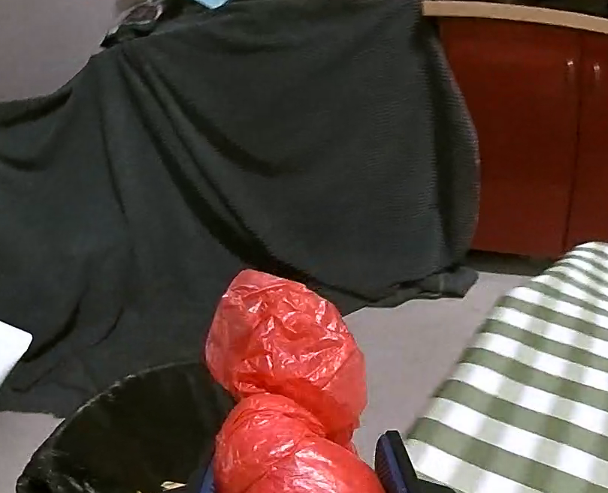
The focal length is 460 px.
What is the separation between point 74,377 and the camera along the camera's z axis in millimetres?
1103

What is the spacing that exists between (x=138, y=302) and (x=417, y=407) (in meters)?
0.858

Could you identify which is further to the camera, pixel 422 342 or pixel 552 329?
pixel 422 342

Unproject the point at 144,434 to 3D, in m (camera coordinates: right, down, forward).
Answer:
(-0.133, 0.151, 0.343)

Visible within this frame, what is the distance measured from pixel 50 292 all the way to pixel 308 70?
0.938m

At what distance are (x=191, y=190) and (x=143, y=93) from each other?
34.1cm

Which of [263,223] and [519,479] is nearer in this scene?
[519,479]

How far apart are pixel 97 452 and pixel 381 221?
1.024 meters

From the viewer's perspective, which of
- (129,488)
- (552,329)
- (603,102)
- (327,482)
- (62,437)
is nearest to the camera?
(327,482)

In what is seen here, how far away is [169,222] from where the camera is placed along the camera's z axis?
1.366 metres

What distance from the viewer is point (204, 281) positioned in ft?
4.473

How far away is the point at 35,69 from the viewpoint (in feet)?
6.470

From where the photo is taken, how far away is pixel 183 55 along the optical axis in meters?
1.225

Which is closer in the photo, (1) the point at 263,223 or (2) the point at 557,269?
(2) the point at 557,269

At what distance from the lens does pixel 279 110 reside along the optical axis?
1.201 meters

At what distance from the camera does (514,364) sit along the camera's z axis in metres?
0.216

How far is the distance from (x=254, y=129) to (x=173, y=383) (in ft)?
3.221

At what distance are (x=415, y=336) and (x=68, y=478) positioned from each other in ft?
3.069

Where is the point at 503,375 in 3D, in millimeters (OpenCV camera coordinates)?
(101, 61, 210)

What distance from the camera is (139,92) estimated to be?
1290 millimetres

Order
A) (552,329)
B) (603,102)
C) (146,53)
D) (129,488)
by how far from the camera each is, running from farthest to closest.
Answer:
(146,53) > (603,102) > (129,488) > (552,329)

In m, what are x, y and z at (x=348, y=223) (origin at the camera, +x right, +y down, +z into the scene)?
(0.120, -0.065, 1.264)

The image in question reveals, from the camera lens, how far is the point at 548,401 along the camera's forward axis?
19.1 centimetres
